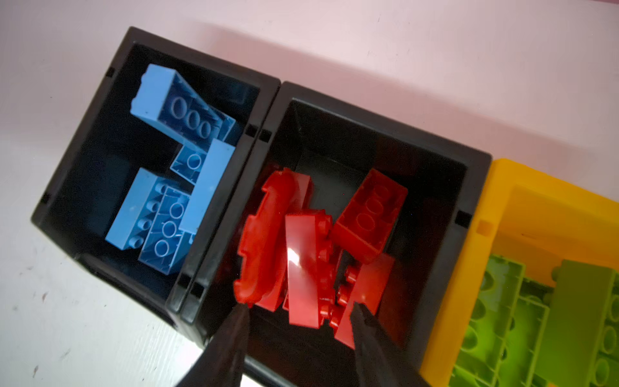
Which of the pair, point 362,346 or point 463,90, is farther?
point 463,90

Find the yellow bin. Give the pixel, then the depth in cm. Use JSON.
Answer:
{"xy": [503, 207], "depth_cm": 10.7}

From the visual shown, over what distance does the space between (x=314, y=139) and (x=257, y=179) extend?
6.3cm

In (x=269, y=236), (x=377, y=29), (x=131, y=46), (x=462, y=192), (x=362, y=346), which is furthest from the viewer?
(x=377, y=29)

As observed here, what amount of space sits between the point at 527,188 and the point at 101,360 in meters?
0.341

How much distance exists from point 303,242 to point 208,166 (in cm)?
8.7

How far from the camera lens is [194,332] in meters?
0.134

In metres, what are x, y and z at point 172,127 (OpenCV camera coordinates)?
(-0.091, -0.044, 0.155)

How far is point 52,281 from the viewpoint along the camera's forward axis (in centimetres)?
21.7

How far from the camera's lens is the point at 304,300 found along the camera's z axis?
0.458 ft

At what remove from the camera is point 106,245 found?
7.50 inches

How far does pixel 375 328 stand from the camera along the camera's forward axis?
78mm

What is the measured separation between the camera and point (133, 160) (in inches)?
7.59

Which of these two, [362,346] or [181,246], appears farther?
[181,246]

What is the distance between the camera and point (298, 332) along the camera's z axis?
0.591 feet

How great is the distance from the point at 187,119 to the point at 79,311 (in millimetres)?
210

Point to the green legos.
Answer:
(570, 301)

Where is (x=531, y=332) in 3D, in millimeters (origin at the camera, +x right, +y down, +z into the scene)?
(129, 72, 121)

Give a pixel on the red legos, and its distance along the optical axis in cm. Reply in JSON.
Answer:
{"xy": [267, 241], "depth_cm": 13.5}

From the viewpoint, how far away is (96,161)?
6.69 inches
